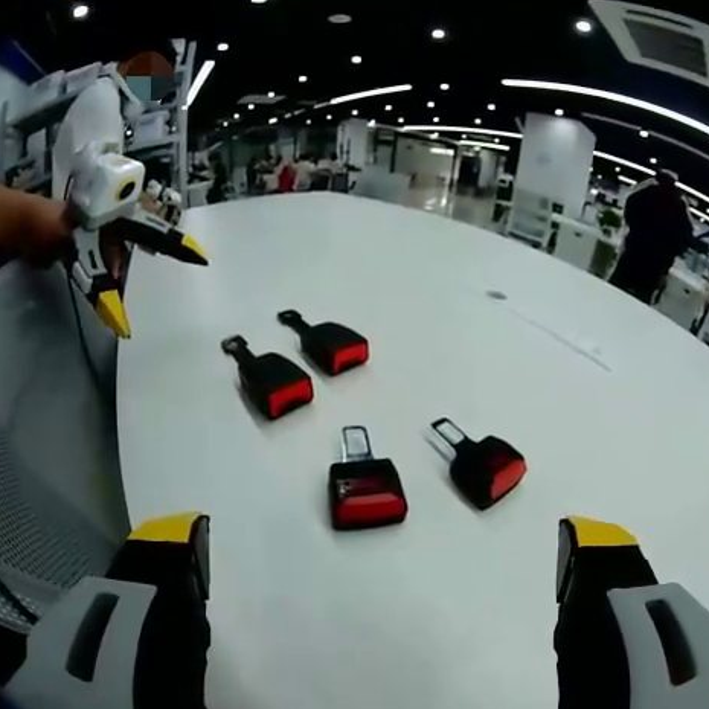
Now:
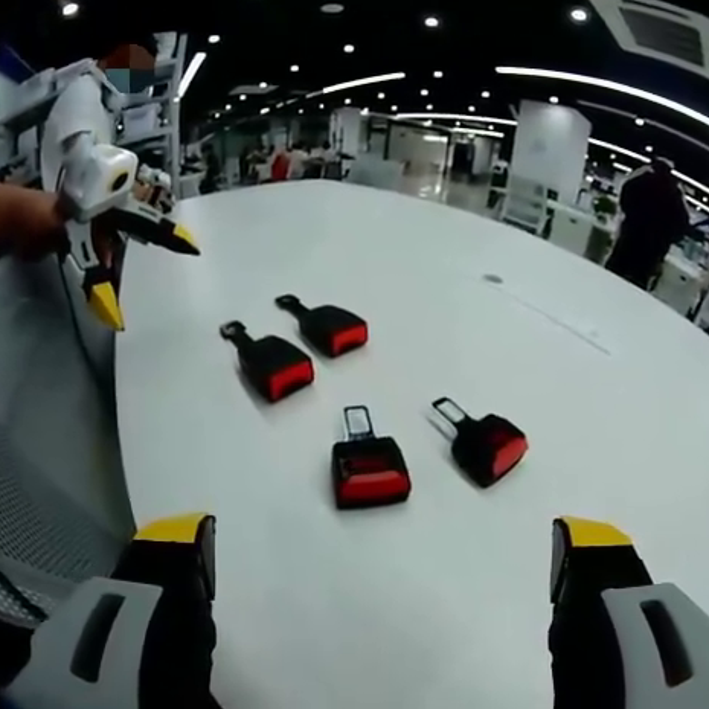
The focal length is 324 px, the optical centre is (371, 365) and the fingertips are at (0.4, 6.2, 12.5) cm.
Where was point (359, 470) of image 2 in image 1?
[355, 491]
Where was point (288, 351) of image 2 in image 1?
[289, 369]
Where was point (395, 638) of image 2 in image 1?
[390, 654]
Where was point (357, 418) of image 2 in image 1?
[356, 439]
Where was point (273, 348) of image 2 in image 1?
[274, 365]
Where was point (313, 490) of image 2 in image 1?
[310, 509]
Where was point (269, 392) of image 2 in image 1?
[268, 410]
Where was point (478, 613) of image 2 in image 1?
[473, 632]
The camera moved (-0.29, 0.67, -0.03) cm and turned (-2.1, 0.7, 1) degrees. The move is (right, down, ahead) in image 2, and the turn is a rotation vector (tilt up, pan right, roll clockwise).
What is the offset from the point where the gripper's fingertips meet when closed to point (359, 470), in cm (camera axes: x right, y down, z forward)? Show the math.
Same point in image 1: (355, 491)
Lens distortion: small
Without the rotation = (355, 491) rotated by (2.1, -0.7, -1) degrees = (353, 478)
Disparity in y = 478 − 470 = 8 px, too small to triangulate
Estimated depth ≈ 20.7 cm
Right of the camera ≈ -0.8 cm
Down from the camera ≈ 7.0 cm
Offset = (right, down, depth) − fingertips = (-0.8, 7.0, 20.7) − (0.4, 6.2, 12.5) = (-1.2, 0.8, 8.2) cm
Is that point where the fingertips would close? no
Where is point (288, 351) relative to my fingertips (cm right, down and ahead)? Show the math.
Same point in image 1: (289, 369)
Lens distortion: small
Without the rotation = (289, 369) rotated by (2.1, -0.7, -1) degrees = (285, 359)
Disparity in y = 359 − 351 = 8 px, too small to triangulate
Estimated depth ≈ 29.6 cm
Right of the camera = (x − centre x) × depth / focal length = (288 − 371) × 29.6 / 324 = -7.6 cm
Down from the camera = (y − centre y) × depth / focal length = (351 − 365) × 29.6 / 324 = -1.3 cm
Offset = (right, down, depth) − fingertips = (-7.6, -1.3, 29.6) − (0.4, 6.2, 12.5) = (-8.0, -7.5, 17.1) cm
Is that point where the fingertips would close? no
